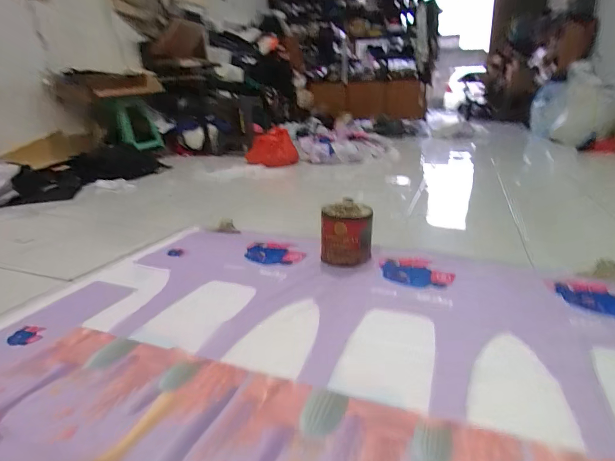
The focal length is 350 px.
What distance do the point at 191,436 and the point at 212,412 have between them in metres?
0.040

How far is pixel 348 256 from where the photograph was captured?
98.1 centimetres

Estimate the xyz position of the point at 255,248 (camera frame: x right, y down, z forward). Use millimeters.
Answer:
(-156, 56, 1110)

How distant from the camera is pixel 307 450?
0.479 m

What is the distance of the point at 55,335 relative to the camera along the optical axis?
789 mm

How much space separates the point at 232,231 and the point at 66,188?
1.276 meters

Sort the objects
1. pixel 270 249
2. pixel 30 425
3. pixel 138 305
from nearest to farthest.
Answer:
pixel 30 425, pixel 138 305, pixel 270 249

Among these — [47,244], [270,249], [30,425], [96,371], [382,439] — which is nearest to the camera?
[382,439]

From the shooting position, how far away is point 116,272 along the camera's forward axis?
3.374 feet

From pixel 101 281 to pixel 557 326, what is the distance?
1.096m

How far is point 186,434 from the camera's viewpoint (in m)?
0.521

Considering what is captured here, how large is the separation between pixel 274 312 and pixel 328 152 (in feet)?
6.216

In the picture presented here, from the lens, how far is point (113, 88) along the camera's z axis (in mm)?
2498

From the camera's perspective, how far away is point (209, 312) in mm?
803

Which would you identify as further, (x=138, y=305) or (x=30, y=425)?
(x=138, y=305)

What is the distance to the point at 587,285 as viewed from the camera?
787 millimetres

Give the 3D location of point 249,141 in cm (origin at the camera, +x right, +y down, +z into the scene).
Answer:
(-43.6, -69.4, 276.7)

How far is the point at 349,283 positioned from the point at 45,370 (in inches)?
24.38

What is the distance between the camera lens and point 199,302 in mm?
857

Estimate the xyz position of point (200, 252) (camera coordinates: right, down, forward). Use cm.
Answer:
(-32.9, 7.0, 113.7)

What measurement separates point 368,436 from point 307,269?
0.522m

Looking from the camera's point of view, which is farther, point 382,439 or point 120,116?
point 120,116

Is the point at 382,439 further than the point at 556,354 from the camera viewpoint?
No
